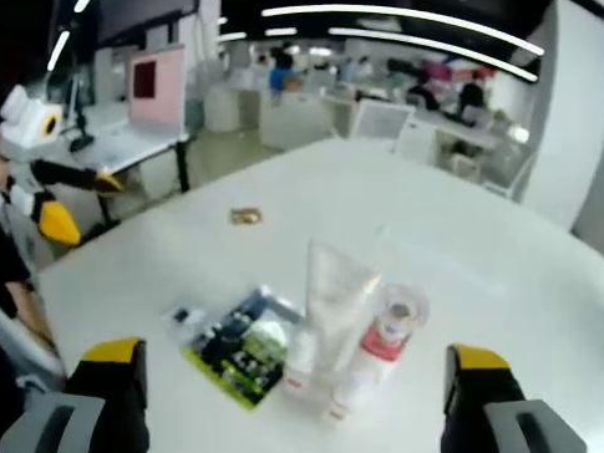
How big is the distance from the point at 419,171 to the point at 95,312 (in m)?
1.013

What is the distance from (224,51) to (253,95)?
143.7 centimetres

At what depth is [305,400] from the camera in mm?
253

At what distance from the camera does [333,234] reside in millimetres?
526

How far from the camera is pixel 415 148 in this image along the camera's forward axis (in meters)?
2.121

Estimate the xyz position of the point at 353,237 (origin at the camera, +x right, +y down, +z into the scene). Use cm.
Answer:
(10.3, 2.1, 52.5)

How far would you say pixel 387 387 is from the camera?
0.879ft

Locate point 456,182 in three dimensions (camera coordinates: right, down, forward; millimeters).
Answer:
(577, -162, 858)

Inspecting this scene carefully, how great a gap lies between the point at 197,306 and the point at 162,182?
70.47 inches

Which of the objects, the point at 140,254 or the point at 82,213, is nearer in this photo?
the point at 140,254

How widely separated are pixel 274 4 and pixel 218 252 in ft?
15.107

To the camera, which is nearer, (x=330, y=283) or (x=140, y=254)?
(x=330, y=283)

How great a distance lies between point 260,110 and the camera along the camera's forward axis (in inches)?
110.00

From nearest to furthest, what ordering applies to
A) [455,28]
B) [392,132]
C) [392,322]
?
[392,322]
[392,132]
[455,28]

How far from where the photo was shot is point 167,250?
1.450 feet

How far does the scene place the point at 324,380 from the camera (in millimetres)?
276

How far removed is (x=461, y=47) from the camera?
129.60 inches

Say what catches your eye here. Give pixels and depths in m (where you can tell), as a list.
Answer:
- clear tube [333,286]
- green packet [242,351]: 0.298 m
- red-collared bottle [379,349]: 0.186 m
